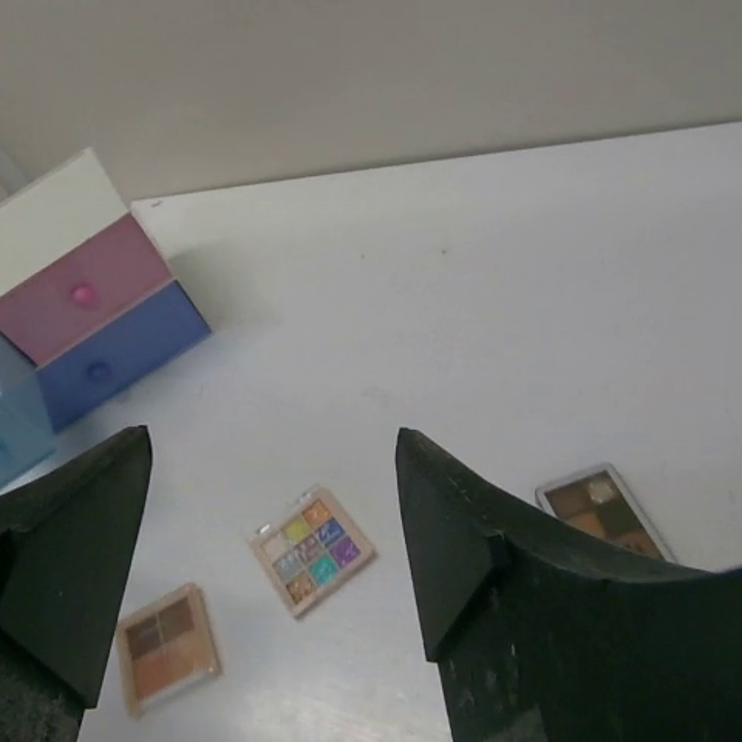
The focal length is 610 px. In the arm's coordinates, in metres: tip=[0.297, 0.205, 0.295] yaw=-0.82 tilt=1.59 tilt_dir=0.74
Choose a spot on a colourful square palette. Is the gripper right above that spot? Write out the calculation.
Colourful square palette: pixel (313, 549)
Spot straight below the gripper: (475, 701)
Gap right in the image: about -0.096 m
Gap up in the image: about 0.106 m
Image right, in the arm's axes = (cos(yaw), sin(yaw)) = (cos(-0.82), sin(-0.82)) = (0.682, -0.731)
Image up, in the arm's axes = (-sin(yaw), cos(yaw)) = (0.731, 0.682)
Move = gap right * image right + gap up * image up = -0.096 * (0.682, -0.731) + 0.106 * (0.731, 0.682) = (0.012, 0.142) m
Target = tip + move = (0.297, 0.205) + (0.012, 0.142) = (0.309, 0.347) m
Distance to move = sqrt(0.012^2 + 0.142^2) = 0.143 m
Lined up (within 0.02 m)? 0.143 >= 0.02, so no
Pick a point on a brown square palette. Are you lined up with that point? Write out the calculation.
Brown square palette: pixel (164, 642)
Spot straight below the gripper: (475, 701)
Gap right in the image: about -0.206 m
Gap up in the image: about 0.052 m
Image right, in the arm's axes = (cos(yaw), sin(yaw)) = (cos(-0.82), sin(-0.82)) = (0.682, -0.731)
Image up, in the arm's axes = (-sin(yaw), cos(yaw)) = (0.731, 0.682)
Move = gap right * image right + gap up * image up = -0.206 * (0.682, -0.731) + 0.052 * (0.731, 0.682) = (-0.102, 0.186) m
Target = tip + move = (0.297, 0.205) + (-0.102, 0.186) = (0.195, 0.391) m
Distance to move = sqrt((-0.102)^2 + 0.186^2) = 0.212 m
Lined up (within 0.02 m)? 0.212 >= 0.02, so no
